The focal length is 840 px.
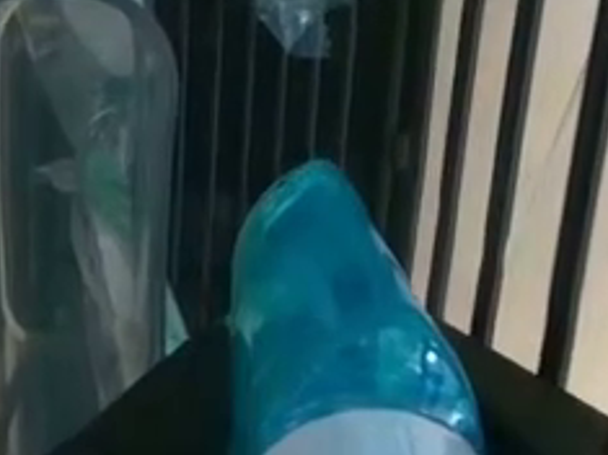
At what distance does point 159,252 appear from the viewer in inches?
6.65

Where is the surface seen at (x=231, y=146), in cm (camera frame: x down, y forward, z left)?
(-1.7, 17.1, 1.5)

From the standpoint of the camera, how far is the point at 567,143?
18.9 cm

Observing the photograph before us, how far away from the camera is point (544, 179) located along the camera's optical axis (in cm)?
19.0

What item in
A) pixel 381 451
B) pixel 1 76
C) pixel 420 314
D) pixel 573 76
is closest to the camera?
pixel 381 451

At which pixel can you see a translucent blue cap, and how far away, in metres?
[342,337], 0.083 metres

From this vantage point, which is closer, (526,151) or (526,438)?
(526,438)

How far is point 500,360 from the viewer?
9.3 cm

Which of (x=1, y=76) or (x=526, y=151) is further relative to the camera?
(x=526, y=151)

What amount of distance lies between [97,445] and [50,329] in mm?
103

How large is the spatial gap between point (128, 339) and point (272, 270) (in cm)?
7.9

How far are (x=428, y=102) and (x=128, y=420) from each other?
121mm

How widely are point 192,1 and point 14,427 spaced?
94 millimetres

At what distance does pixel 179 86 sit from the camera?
0.163 meters

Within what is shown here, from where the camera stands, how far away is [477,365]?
0.091 meters

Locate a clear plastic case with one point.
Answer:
(34, 228)

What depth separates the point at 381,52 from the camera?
172 mm

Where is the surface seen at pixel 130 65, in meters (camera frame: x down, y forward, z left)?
(-0.031, 0.157, 0.033)

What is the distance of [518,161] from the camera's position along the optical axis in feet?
0.618
